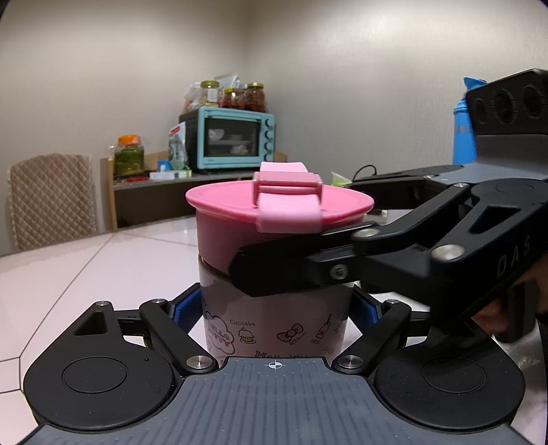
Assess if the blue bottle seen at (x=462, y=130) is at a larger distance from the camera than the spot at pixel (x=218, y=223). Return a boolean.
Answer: True
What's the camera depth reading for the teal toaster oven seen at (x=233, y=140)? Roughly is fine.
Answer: 48 inches.
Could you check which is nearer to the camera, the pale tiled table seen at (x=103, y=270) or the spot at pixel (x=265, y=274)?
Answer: The spot at pixel (x=265, y=274).
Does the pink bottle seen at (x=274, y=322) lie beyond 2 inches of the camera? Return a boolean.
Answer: True
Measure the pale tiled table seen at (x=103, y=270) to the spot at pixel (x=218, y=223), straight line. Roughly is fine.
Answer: 13 inches.
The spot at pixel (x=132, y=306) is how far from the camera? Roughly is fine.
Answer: 9 inches.
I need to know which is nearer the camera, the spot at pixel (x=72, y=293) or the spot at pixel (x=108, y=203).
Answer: The spot at pixel (x=72, y=293).
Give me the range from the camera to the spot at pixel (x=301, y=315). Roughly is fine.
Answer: 4 inches.
